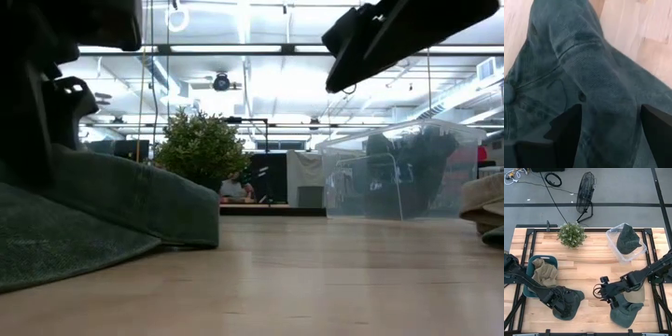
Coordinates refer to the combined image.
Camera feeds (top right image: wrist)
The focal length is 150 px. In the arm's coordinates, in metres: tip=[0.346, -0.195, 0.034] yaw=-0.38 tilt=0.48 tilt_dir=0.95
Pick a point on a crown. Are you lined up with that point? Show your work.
Crown: at (606, 93)
Where the gripper would land: (612, 112)
Offset right in the picture: about -0.006 m
Offset up in the picture: about 0.012 m
Picture right, in the arm's axes = (cos(yaw), sin(yaw)) = (cos(-0.38), sin(-0.38)) = (0.929, -0.371)
Picture up, in the arm's axes = (-sin(yaw), cos(yaw)) = (0.371, 0.929)
Move = offset right * picture right + offset up * picture up = -0.006 * (0.929, -0.371) + 0.012 * (0.371, 0.929) = (-0.001, 0.013) m
Goal = tip + move = (0.346, -0.195) + (-0.001, 0.013) = (0.345, -0.182) m
Length of the move = sqrt((-0.001)^2 + 0.013^2) = 0.013 m
Lined up (within 0.02 m)? 0.013 < 0.02, so yes
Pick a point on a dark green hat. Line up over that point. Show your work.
Dark green hat: at (588, 61)
Where the gripper would land: (612, 112)
Offset right in the picture: about -0.018 m
Offset up in the picture: about 0.032 m
Picture right, in the arm's axes = (cos(yaw), sin(yaw)) = (cos(-0.38), sin(-0.38)) = (0.929, -0.371)
Picture up, in the arm's axes = (-sin(yaw), cos(yaw)) = (0.371, 0.929)
Move = offset right * picture right + offset up * picture up = -0.018 * (0.929, -0.371) + 0.032 * (0.371, 0.929) = (-0.005, 0.036) m
Goal = tip + move = (0.346, -0.195) + (-0.005, 0.036) = (0.341, -0.159) m
Length of the move = sqrt((-0.005)^2 + 0.036^2) = 0.036 m
Lined up before moving (within 0.02 m)? 0.036 >= 0.02, so no
